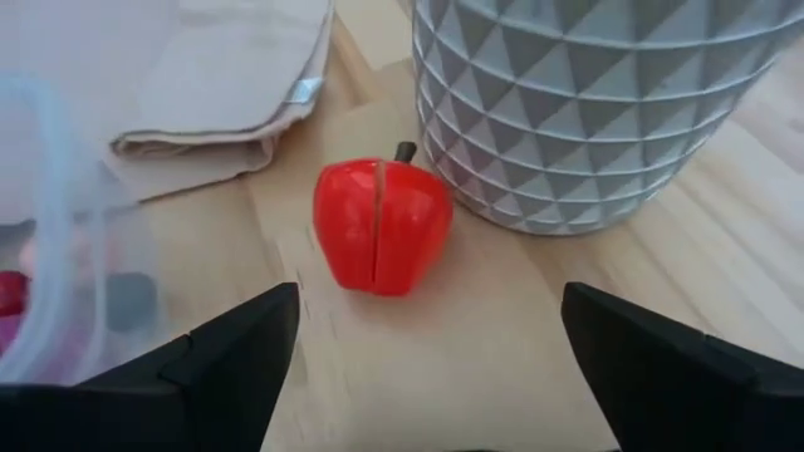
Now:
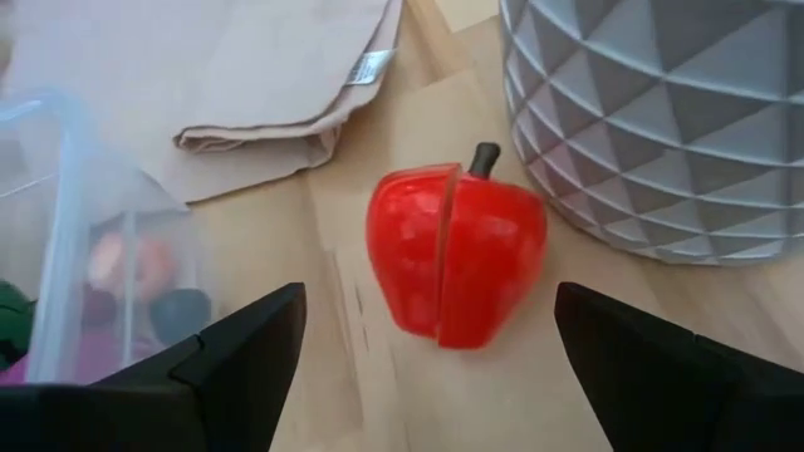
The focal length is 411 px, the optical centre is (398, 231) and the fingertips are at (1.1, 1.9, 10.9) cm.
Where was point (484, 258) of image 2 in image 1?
[410, 223]
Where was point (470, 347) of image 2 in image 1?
[398, 294]
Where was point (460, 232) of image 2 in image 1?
[390, 204]
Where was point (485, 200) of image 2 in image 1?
[409, 177]
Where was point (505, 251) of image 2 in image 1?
[425, 218]
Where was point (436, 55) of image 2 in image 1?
[359, 87]
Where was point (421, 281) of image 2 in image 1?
[359, 244]
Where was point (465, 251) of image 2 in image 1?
[394, 218]
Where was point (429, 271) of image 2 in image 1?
[366, 235]
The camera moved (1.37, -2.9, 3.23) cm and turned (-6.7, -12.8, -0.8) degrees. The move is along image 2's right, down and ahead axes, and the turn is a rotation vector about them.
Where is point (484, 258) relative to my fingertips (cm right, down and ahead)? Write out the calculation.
Match in image 1: (410, 223)
Lens distortion: small
Without the rotation = (410, 223) rotated by (6.7, 12.8, 0.8) degrees = (505, 174)
Disparity in y = 174 - 258 = -84 px
Pixels from centre = 174 - 231 = -57 px
Depth = (focal length · move down - pixels from centre · move ahead) / disparity = (411 · (-2.9) - (-57) · 3.23) / (-84) = (-1191.9 - (-184.11)) / (-84) = -1007.79 / (-84) = 12.0 cm
Right of the camera = (x - centre x) · depth / focal length = (484 - 398) · 12.0 / 411 = 2.5 cm
Down from the camera = (y - centre y) · depth / focal length = (258 - 231) · 12.0 / 411 = 0.8 cm
From the fingertips = (right, down, depth) - fingertips = (2.5, 0.8, 12.0) - (1.1, 1.9, 10.9) = (1.4, -1.1, 1.1) cm
Would closing now pinch that exact spot? maybe
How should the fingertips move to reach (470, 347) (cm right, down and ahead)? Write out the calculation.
Match in image 1: (398, 294)
Lens distortion: small
Without the rotation = (398, 294) rotated by (6.7, 12.8, 0.8) degrees = (490, 247)
Disparity in y = 247 - 347 = -100 px
Pixels from centre = 247 - 231 = 16 px
Depth = (focal length · move down - pixels from centre · move ahead) / disparity = (411 · (-2.9) - 16 · 3.23) / (-100) = (-1191.9 - 51.68) / (-100) = -1243.58 / (-100) = 12.4 cm
Right of the camera = (x - centre x) · depth / focal length = (470 - 398) · 12.4 / 411 = 2.2 cm
Down from the camera = (y - centre y) · depth / focal length = (347 - 231) · 12.4 / 411 = 3.5 cm
From the fingertips = (right, down, depth) - fingertips = (2.2, 3.5, 12.4) - (1.1, 1.9, 10.9) = (1.1, 1.6, 1.5) cm
Would closing now pinch that exact spot? no
